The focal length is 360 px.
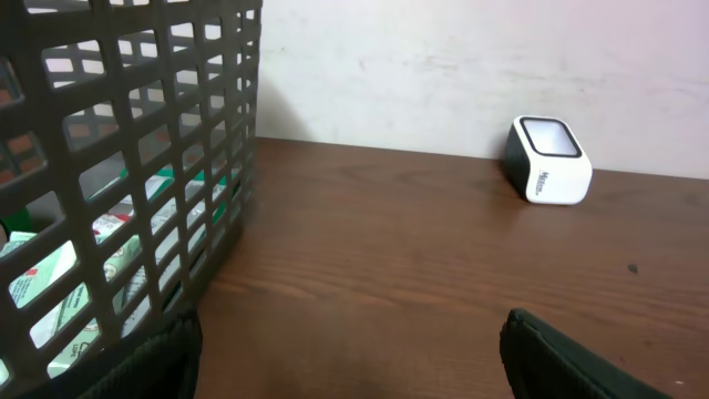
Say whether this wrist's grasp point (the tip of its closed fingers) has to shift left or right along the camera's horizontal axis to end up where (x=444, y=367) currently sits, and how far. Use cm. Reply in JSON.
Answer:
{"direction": "right", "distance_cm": 6.8}

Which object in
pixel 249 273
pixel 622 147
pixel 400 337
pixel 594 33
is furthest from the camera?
pixel 622 147

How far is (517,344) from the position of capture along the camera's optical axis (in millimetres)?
88

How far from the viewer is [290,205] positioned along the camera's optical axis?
44.7 cm

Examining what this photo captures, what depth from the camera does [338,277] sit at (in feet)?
1.137

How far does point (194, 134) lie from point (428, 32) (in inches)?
16.56

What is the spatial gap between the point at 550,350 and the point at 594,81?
2.001 ft

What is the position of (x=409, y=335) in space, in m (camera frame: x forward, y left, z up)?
(0.296, -0.043, -0.112)

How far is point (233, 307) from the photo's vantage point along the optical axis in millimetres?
305

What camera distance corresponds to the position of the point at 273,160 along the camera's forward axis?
1.799 ft

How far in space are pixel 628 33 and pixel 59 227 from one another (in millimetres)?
675

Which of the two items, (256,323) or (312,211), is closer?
(256,323)

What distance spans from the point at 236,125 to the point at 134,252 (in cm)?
14.0

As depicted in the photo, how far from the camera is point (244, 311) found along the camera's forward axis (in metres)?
0.303

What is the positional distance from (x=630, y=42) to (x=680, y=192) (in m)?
0.249

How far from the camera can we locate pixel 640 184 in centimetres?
57.9

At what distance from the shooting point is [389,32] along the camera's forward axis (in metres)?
0.532

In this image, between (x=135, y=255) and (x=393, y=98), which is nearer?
(x=135, y=255)

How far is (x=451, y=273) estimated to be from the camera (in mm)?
364

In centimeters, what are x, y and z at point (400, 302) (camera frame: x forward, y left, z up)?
(32.6, -3.9, -9.3)

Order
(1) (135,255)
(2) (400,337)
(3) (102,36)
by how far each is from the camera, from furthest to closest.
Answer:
(2) (400,337), (1) (135,255), (3) (102,36)

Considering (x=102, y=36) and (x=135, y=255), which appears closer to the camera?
(x=102, y=36)

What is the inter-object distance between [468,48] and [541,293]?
1.208ft

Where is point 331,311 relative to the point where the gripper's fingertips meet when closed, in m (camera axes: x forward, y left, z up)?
(0.215, 0.021, -0.063)

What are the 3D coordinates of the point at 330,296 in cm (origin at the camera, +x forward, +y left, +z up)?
(32.5, 2.4, -8.7)

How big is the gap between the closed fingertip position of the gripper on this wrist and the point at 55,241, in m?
0.119

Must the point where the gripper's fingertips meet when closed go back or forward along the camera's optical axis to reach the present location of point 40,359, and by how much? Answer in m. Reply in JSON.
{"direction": "forward", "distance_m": 0.041}
